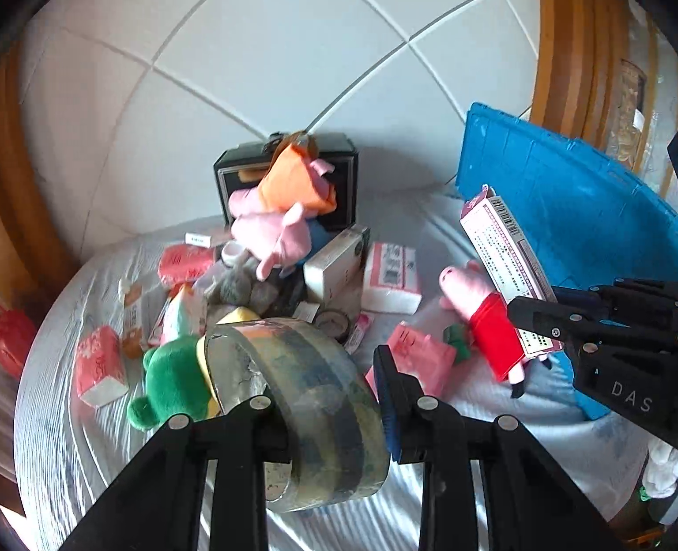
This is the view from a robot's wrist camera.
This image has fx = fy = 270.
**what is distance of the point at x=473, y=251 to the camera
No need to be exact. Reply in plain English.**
The distance between the lens and the point at x=473, y=251 is 52 cm.

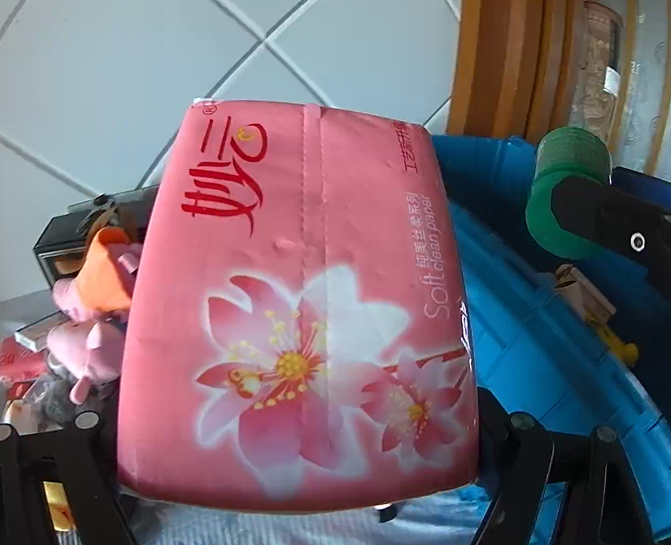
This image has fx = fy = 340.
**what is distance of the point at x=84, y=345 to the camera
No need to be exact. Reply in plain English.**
The distance between the lens and the point at x=84, y=345 is 31 cm.

